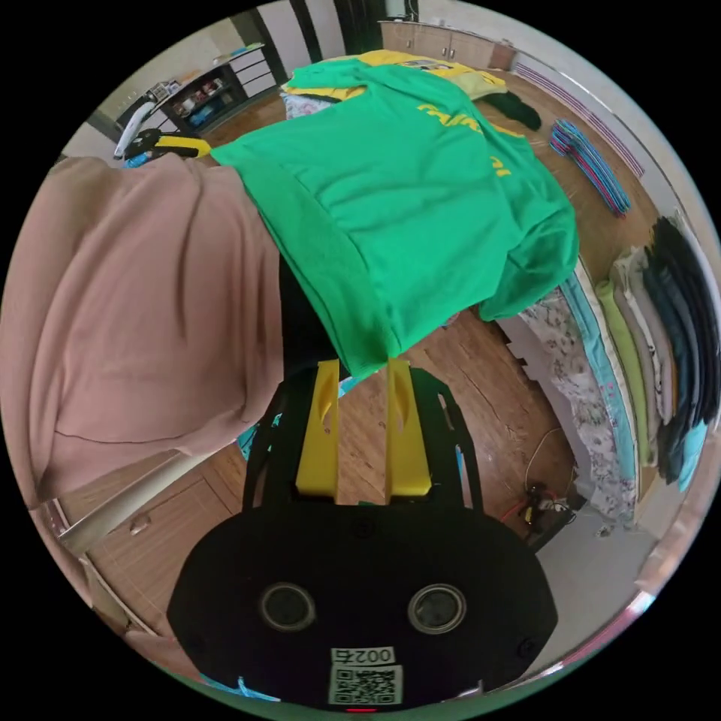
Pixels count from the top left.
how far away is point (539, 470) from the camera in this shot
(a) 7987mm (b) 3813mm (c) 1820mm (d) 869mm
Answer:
(d) 869mm
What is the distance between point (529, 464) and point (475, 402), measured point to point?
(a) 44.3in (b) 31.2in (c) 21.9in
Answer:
(c) 21.9in
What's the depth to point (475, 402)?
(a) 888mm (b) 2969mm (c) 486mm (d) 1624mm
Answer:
(a) 888mm
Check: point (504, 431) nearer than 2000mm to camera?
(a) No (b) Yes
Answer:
(b) Yes
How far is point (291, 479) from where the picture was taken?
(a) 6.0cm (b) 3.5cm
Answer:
(a) 6.0cm
